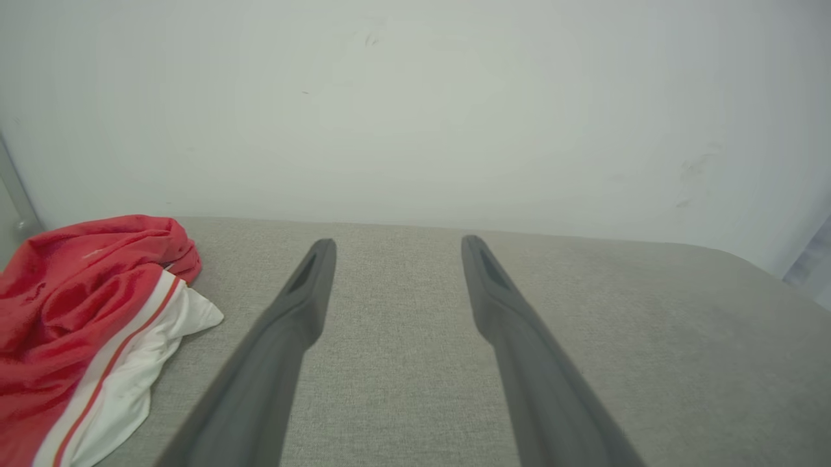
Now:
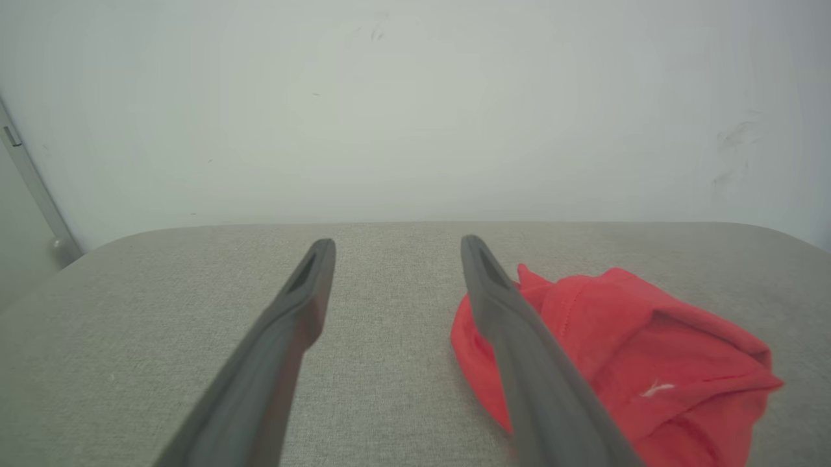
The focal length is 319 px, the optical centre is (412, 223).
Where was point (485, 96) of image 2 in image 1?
[471, 109]
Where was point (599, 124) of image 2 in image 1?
[576, 144]
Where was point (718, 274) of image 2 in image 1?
[675, 290]
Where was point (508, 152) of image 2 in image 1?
[489, 165]
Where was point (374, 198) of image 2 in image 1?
[356, 200]
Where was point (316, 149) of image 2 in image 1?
[302, 147]
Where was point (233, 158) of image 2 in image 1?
[216, 150]
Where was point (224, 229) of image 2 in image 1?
[203, 221]
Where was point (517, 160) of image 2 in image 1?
[497, 173]
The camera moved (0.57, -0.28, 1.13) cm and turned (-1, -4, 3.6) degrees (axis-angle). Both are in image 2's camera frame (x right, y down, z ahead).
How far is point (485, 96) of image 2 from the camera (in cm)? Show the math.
Same point in image 1: (471, 109)
Lens distortion: small
Without the rotation = (471, 109) rotated by (1, 4, -3.6) degrees = (487, 97)
Parallax in x = 487 - 485 = 2 px, too small to triangulate
Depth by eye ~ 56.0 cm
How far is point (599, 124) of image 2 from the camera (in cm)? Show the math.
Same point in image 1: (576, 144)
Lens distortion: small
Without the rotation = (576, 144) rotated by (1, 4, -3.6) degrees = (600, 123)
Parallax in x = 600 - 599 = 1 px, too small to triangulate
Depth by eye ~ 59.6 cm
